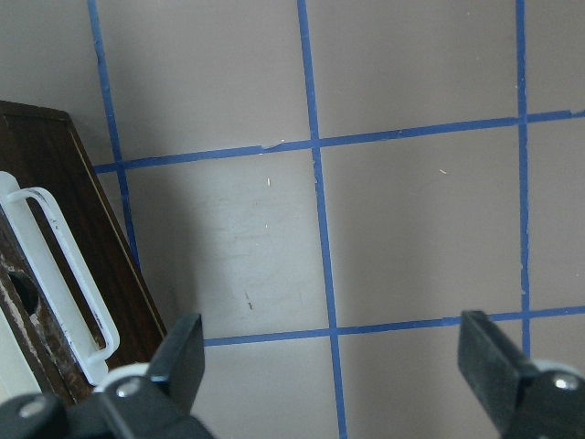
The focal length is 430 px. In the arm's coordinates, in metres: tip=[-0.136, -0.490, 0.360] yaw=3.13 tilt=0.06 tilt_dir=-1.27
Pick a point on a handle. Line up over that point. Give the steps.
Handle: pixel (92, 358)
Spot straight below the gripper: (322, 207)
Gap right in the image ≈ -0.206 m
Gap up in the image ≈ -0.113 m
Image right, in the arm's axes = (cos(yaw), sin(yaw)) = (cos(3.13), sin(3.13)) = (-1.000, 0.012)
Image up, in the arm's axes = (-sin(yaw), cos(yaw)) = (-0.012, -1.000)
Move = gap right · image right + gap up · image up = -0.206 · (-1.000, 0.012) + (-0.113) · (-0.012, -1.000) = (0.207, 0.111) m
Target = tip + move = (-0.136, -0.490) + (0.207, 0.111) = (0.071, -0.379) m
Length of the move = √(0.207² + 0.111²) = 0.235 m
Already lined up (within 0.02 m)? 0.235 ≥ 0.02, so no
